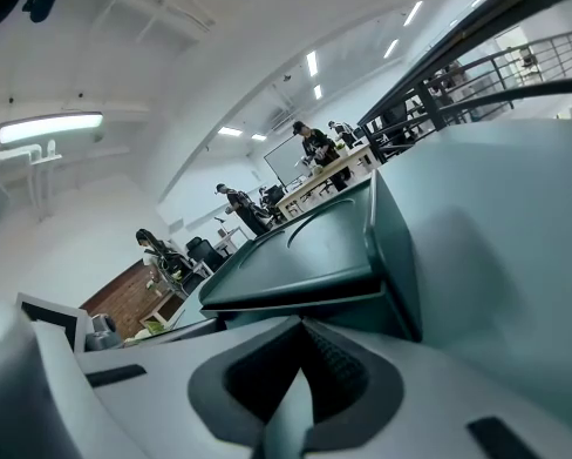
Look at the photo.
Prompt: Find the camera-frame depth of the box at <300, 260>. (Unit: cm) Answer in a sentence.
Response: The distance between the lens and the box at <300, 260> is 13.3cm.

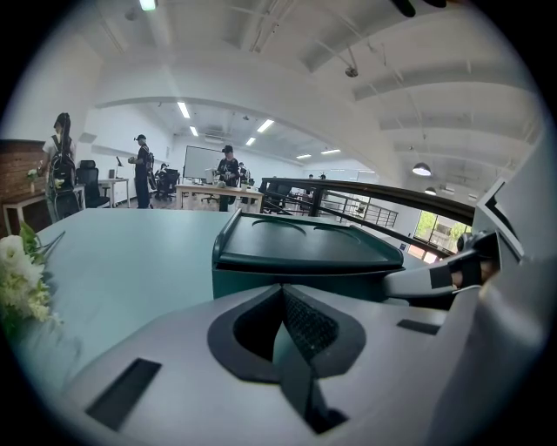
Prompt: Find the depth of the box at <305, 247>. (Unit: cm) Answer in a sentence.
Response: The distance between the lens and the box at <305, 247> is 14.5cm.

